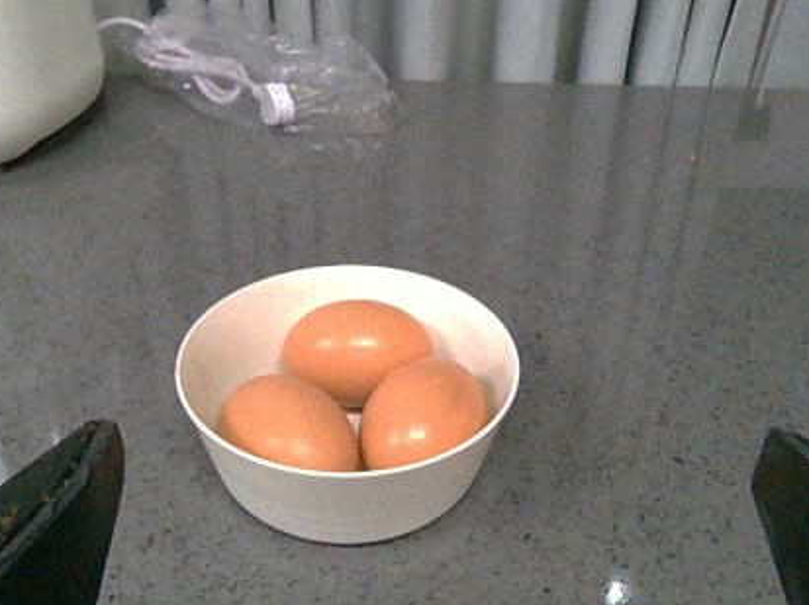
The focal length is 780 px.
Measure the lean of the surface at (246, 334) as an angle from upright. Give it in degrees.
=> 24 deg
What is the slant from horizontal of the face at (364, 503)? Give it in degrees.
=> 75 deg
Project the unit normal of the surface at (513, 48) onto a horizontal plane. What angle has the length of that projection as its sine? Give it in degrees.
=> 90 deg
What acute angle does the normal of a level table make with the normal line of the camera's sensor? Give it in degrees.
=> 57 deg
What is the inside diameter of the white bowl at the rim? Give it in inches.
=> 4.4 inches
